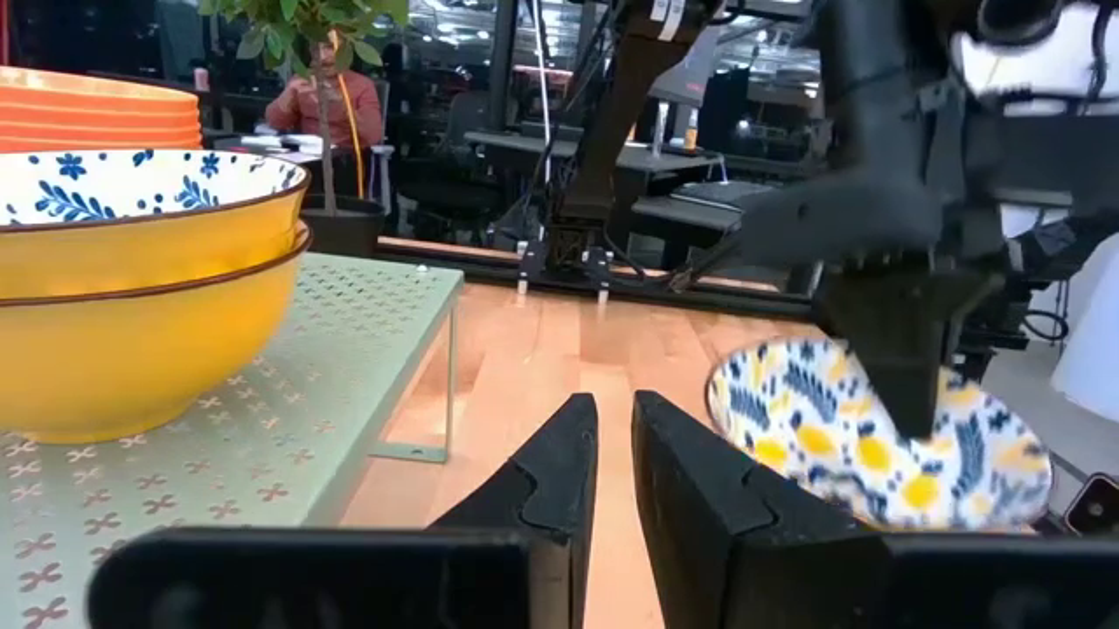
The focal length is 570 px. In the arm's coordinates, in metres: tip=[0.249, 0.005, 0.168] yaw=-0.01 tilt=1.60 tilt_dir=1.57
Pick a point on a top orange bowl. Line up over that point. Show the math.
Top orange bowl: at (41, 88)
Going straight down, the gripper lands at: (580, 611)
Offset right in the picture ~ -0.231 m
Offset up in the picture ~ 0.147 m
Picture right, in the arm's axes = (cos(yaw), sin(yaw)) = (cos(-0.01), sin(-0.01)) = (1.000, -0.010)
Picture up, in the arm's axes = (-sin(yaw), cos(yaw)) = (0.010, 1.000)
Move = offset right * picture right + offset up * picture up = -0.231 * (1.000, -0.010) + 0.147 * (0.010, 1.000) = (-0.230, 0.149) m
Target = tip + move = (0.249, 0.005) + (-0.230, 0.149) = (0.019, 0.154) m
Length of the move = sqrt((-0.230)**2 + 0.149**2) = 0.274 m
Already lined up (within 0.02 m)? 0.274 >= 0.02, so no
